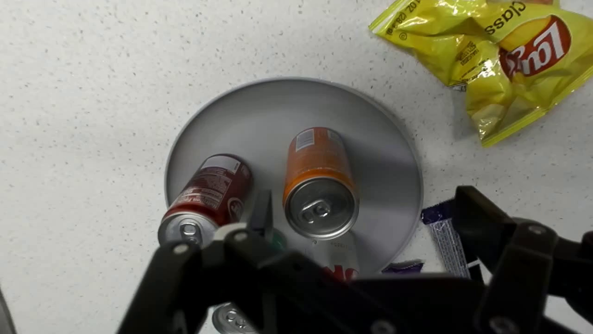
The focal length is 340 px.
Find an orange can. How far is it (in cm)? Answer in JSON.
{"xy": [320, 201], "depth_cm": 23.7}
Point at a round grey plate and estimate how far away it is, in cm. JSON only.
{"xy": [246, 125], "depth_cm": 32.5}
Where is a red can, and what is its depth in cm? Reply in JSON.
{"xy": [206, 207], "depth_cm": 26.0}
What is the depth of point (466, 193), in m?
0.150
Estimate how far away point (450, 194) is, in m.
0.355
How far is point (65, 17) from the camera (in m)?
0.291
